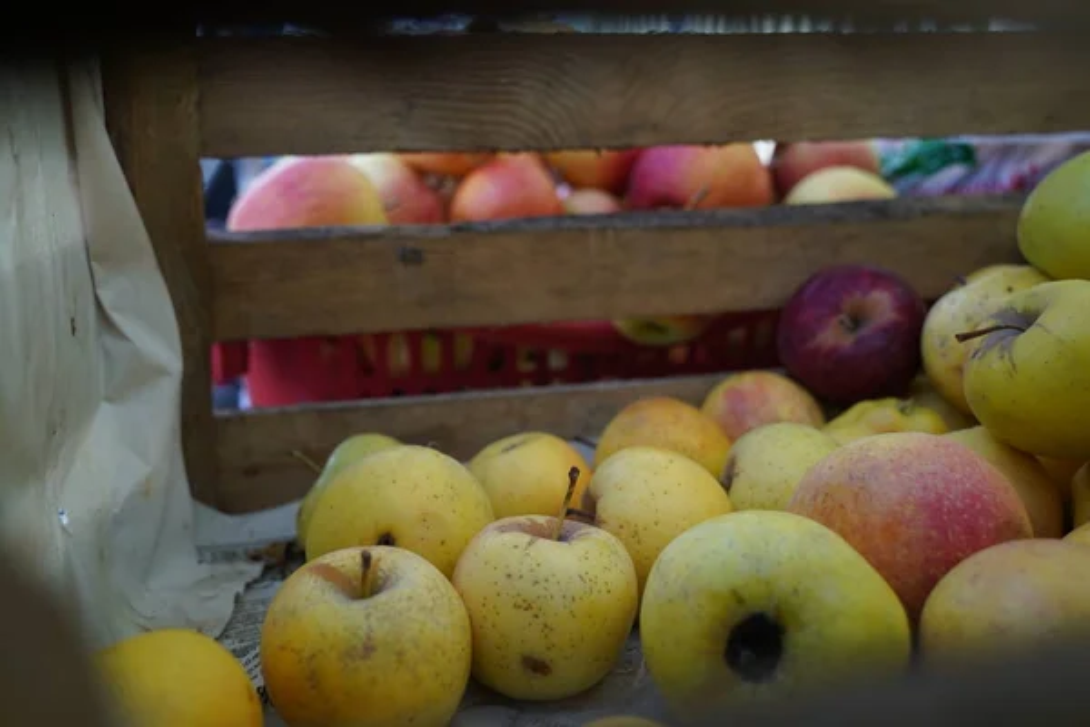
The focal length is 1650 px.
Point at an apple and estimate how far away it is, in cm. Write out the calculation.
Position in the image: (763, 613)
Edges: (640, 617), (901, 606)
Apparent size = sqrt((901 - 640)**2 + (617 - 606)**2) = 261 px
Real size ~ 8.0 cm
Distance = focal length * real size / apparent size = 1650 * 8.0 / 261 = 50.6 cm
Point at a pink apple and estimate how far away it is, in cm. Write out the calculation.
Position in the image: (852, 333)
Edges: (778, 348), (921, 320)
Apparent size = sqrt((921 - 778)**2 + (348 - 320)**2) = 146 px
Real size ~ 6.6 cm
Distance = focal length * real size / apparent size = 1650 * 6.6 / 146 = 74.6 cm
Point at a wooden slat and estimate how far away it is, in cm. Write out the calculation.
Position in the image: (587, 264)
Edges: (217, 291), (1012, 231)
Apparent size = sqrt((1012 - 217)**2 + (291 - 231)**2) = 797 px
Real size ~ 36.3 cm
Distance = focal length * real size / apparent size = 1650 * 36.3 / 797 = 75.2 cm
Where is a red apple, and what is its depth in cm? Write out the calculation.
Position in the image: (307, 197)
Edges: (231, 206), (376, 191)
Apparent size = sqrt((376 - 231)**2 + (206 - 191)**2) = 146 px
Real size ~ 7.2 cm
Distance = focal length * real size / apparent size = 1650 * 7.2 / 146 = 81.4 cm
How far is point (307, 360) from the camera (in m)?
0.80
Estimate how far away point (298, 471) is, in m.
0.74
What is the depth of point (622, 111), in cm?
73.5
